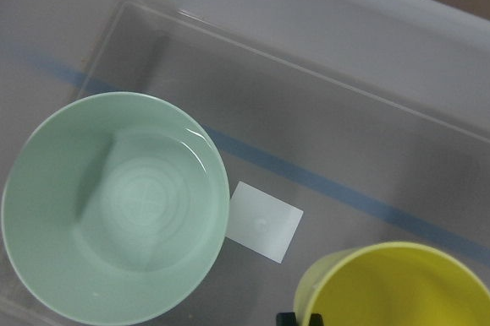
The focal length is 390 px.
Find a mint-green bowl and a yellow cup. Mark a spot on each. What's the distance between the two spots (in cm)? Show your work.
Mint-green bowl: pixel (115, 203), depth ≈ 24.9 cm
Yellow cup: pixel (395, 283), depth ≈ 20.9 cm
Offset in the image plane ≈ 16.8 cm
Depth offset = 24.9 - 20.9 = 4.0 cm
Straight-line distance = sqrt(offset in the image plane^2 + depth offset^2) = sqrt(16.8^2 + 4.0^2) = 17.3 cm
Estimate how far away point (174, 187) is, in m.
0.249
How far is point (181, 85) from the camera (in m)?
0.261
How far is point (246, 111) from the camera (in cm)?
25.7
